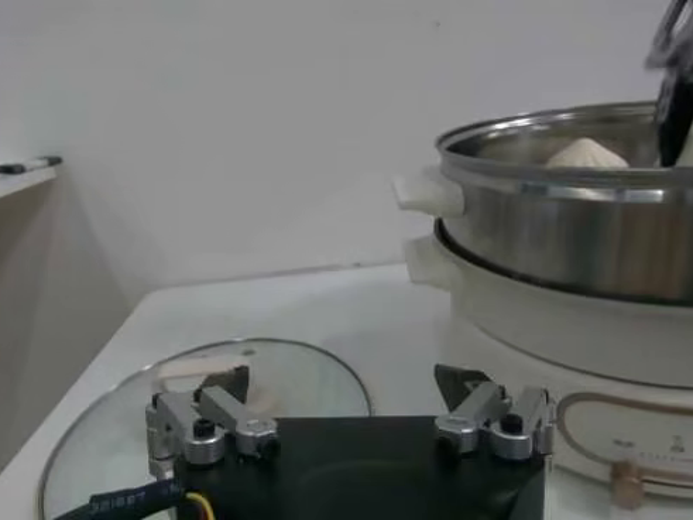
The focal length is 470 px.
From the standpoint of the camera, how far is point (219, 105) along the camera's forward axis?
2.012ft

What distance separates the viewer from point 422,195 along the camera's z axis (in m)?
0.339

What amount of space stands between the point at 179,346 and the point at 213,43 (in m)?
0.383

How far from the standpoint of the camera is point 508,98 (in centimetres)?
62.0

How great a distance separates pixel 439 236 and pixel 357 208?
30.9 centimetres

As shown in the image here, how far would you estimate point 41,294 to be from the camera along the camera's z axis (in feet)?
2.310

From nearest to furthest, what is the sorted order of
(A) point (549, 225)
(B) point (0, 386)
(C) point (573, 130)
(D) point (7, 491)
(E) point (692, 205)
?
1. (E) point (692, 205)
2. (A) point (549, 225)
3. (D) point (7, 491)
4. (C) point (573, 130)
5. (B) point (0, 386)

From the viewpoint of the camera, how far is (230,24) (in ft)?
1.890

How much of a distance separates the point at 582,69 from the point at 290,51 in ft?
1.227

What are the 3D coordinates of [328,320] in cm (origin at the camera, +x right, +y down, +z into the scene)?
(-2.3, 7.4, 56.9)

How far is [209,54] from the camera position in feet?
1.930

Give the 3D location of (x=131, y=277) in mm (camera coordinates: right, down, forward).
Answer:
(-334, 27, 701)

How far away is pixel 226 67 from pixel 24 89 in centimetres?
27.8

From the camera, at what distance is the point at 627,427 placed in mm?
292

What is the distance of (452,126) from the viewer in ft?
2.075

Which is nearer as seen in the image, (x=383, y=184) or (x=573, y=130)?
(x=573, y=130)

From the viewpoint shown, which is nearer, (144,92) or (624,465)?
(624,465)

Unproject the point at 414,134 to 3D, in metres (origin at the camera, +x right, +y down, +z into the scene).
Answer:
(0.091, -0.169, 0.636)

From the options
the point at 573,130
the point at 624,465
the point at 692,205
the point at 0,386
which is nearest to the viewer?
the point at 692,205

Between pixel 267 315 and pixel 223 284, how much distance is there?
136 millimetres

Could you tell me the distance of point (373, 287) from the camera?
0.641 m

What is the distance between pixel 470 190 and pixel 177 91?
0.457 meters

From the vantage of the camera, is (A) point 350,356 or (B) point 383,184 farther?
(B) point 383,184
